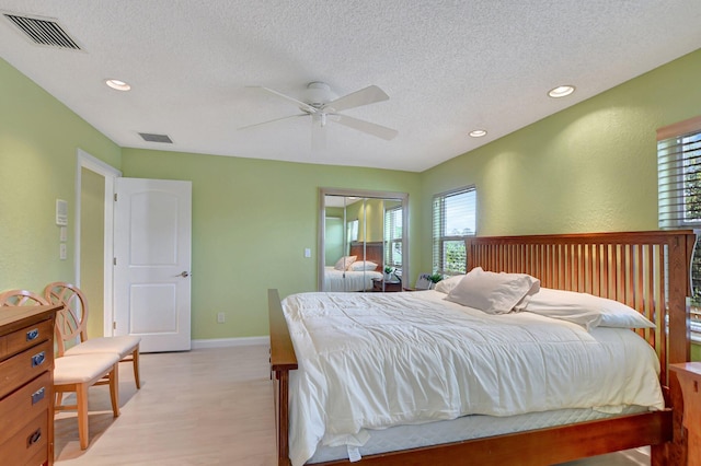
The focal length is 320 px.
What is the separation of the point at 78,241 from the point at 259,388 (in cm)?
212

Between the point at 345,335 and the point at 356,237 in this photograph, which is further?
the point at 356,237

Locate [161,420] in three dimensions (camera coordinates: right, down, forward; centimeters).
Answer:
(-141, 140, 242)

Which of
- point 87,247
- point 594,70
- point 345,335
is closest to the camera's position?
point 345,335

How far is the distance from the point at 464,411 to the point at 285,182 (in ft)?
12.0

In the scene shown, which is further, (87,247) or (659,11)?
(87,247)

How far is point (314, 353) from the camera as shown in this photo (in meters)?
1.52

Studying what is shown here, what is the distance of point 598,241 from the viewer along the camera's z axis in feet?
7.57

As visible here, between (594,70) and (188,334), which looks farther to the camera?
(188,334)

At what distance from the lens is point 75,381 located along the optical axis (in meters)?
2.06

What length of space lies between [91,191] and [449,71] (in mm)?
4168

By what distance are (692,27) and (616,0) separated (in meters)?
0.58

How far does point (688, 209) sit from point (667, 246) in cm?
28

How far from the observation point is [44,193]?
2445 millimetres

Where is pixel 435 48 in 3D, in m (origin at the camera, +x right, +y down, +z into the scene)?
(0.50, -1.09, 1.92)

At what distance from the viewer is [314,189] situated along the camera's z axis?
4633mm

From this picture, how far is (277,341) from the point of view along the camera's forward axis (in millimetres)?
1649

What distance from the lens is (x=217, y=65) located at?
2107 millimetres

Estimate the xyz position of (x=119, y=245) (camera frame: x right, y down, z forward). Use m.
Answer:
(-2.72, 0.15, 3.83)

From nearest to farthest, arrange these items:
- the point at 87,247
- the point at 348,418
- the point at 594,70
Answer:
the point at 348,418, the point at 594,70, the point at 87,247

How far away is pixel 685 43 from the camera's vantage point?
72.0 inches

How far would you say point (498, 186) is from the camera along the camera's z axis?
345 centimetres

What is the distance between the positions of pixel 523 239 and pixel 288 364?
2.51 meters
